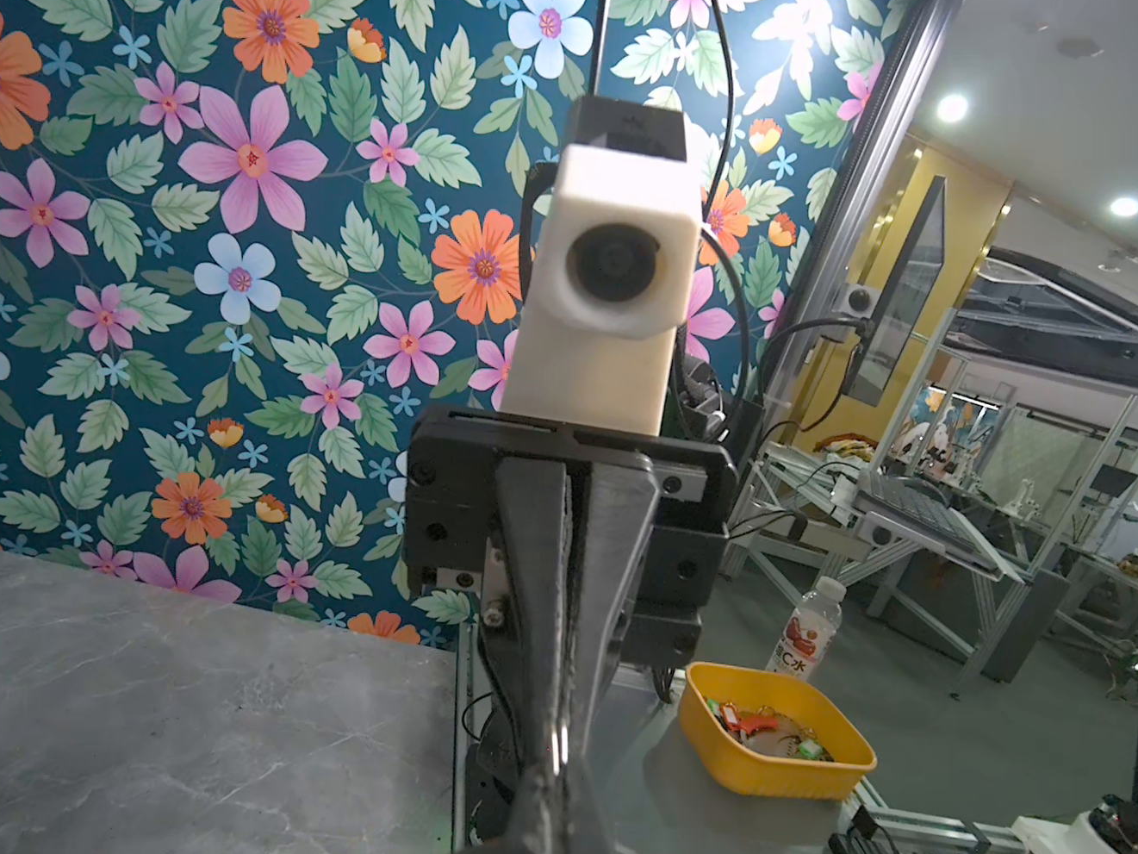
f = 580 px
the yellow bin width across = 25.7 cm
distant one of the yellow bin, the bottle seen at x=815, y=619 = the bottle
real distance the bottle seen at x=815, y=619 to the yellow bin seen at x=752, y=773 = 29.9 cm
